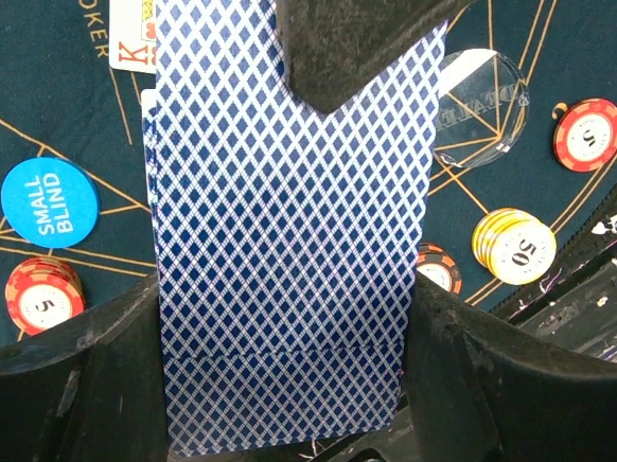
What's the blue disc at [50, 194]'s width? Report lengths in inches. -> About 2.0 in, judging by the image.
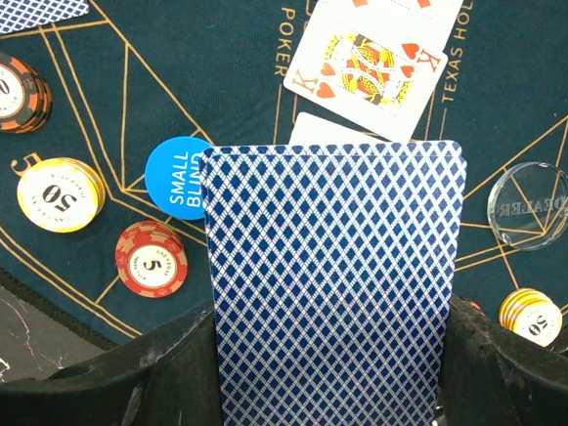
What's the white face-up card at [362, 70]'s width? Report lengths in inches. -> About 2.2 in, judging by the image.
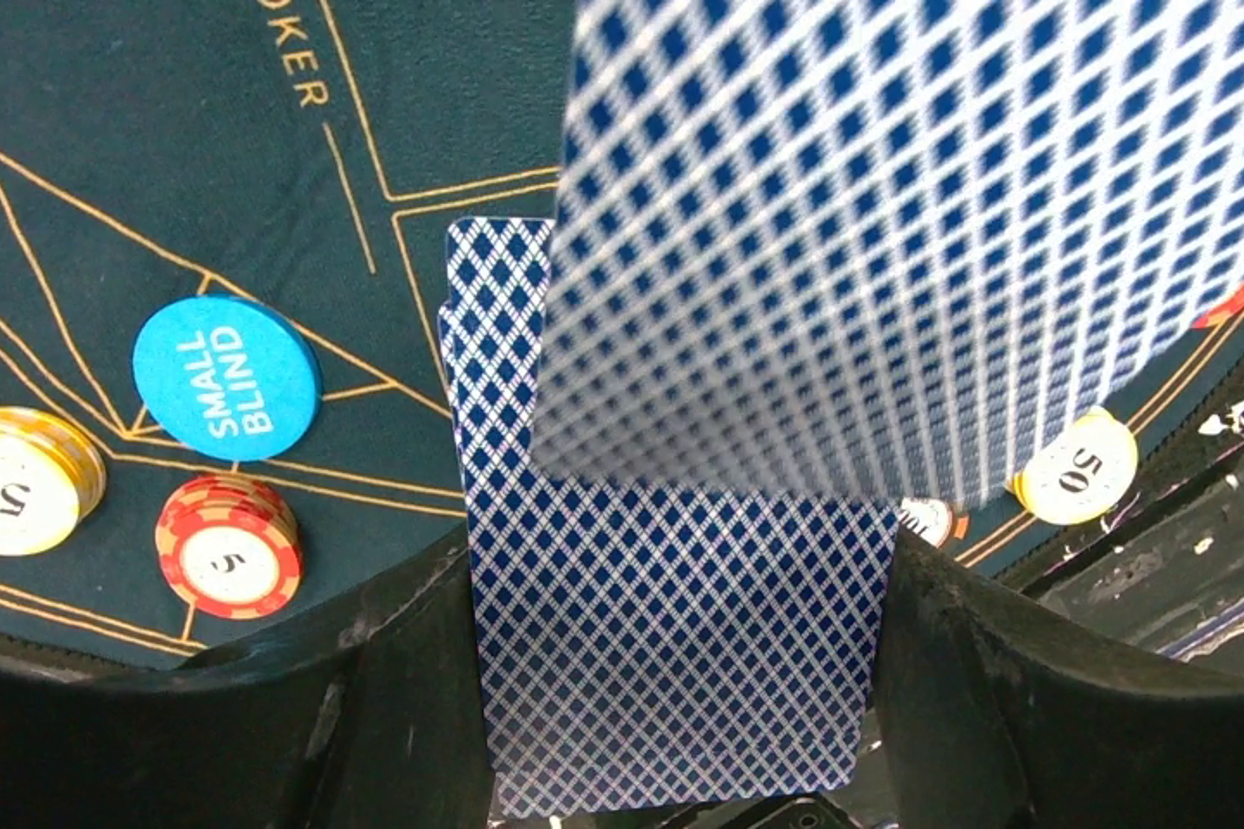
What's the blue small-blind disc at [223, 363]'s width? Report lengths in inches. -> About 2.0 in, judging by the image.
